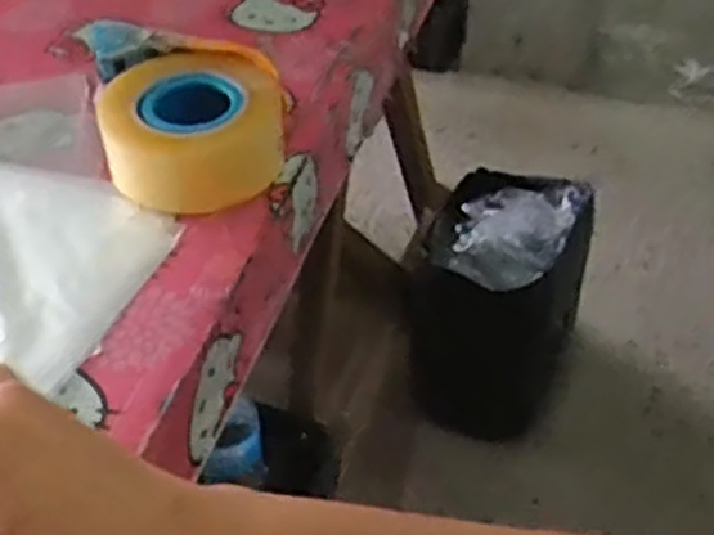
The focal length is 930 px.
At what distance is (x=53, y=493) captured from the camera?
0.852 feet

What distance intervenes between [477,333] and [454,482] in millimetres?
222

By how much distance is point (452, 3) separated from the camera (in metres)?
2.215

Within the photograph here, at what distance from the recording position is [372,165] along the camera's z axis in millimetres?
1815

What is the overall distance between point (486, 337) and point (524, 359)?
3.40 inches

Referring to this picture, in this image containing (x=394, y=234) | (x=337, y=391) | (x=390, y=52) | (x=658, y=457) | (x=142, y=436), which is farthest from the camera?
(x=394, y=234)

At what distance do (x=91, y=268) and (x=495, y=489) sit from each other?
0.950 meters

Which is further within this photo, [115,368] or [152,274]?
[152,274]

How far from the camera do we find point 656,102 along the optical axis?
2143 mm

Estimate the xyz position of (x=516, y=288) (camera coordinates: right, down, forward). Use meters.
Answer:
(0.229, 0.030, 1.339)

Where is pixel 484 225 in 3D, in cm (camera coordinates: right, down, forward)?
(18.4, -6.0, 134.7)

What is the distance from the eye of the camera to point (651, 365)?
1.518 meters

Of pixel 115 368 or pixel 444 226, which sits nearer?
pixel 115 368

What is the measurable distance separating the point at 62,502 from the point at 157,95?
1.420 feet

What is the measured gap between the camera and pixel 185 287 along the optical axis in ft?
1.920

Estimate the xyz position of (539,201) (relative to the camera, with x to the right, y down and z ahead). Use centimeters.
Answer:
(26.5, -9.6, 135.4)

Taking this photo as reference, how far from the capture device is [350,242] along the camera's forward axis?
1340 mm

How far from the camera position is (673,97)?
84.65 inches

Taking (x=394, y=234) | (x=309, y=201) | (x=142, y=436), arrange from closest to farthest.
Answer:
(x=142, y=436) < (x=309, y=201) < (x=394, y=234)

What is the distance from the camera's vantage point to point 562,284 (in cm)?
139.9

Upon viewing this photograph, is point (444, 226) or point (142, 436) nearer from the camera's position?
point (142, 436)

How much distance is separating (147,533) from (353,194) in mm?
1636

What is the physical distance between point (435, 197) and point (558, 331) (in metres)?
0.326
